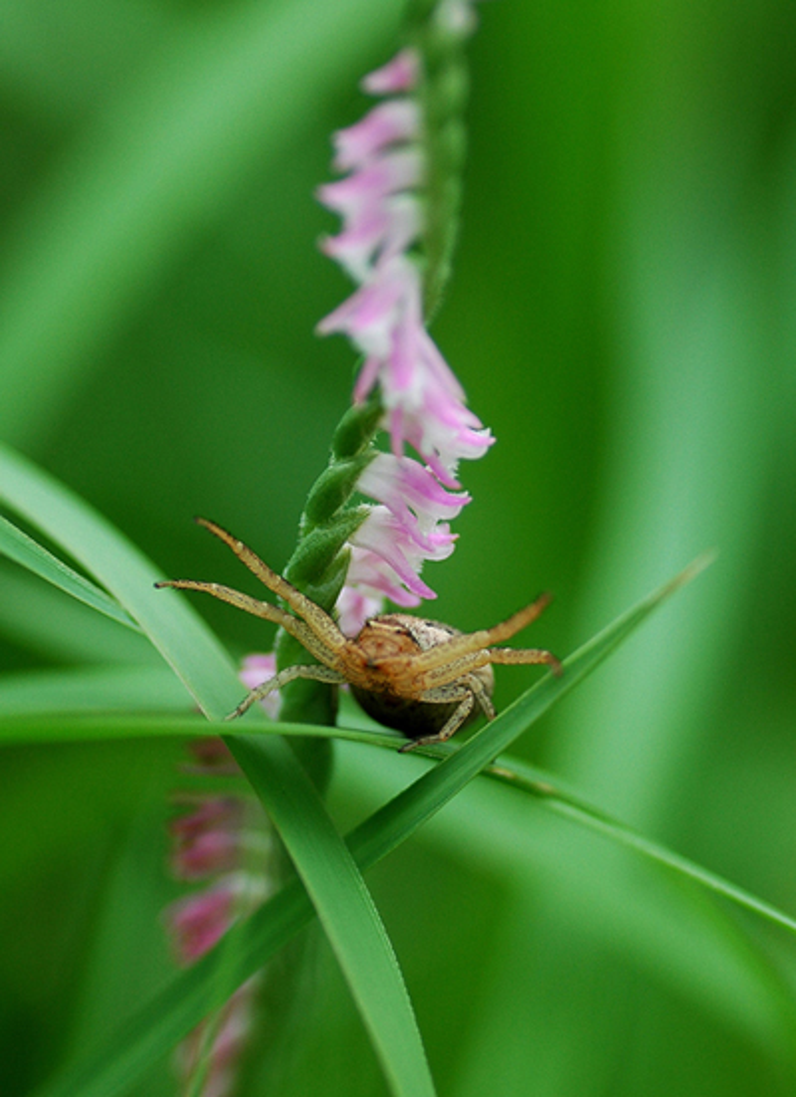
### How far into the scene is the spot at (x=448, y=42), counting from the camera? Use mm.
That's 52 mm.

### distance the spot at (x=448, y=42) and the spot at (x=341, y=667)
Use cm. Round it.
3 cm or so.

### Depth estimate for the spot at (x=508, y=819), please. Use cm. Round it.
It's 10 cm away.

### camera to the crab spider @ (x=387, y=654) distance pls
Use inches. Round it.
Roughly 3 in from the viewpoint.

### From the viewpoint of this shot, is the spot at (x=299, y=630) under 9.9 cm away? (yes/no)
yes

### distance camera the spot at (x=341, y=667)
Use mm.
About 66 mm.

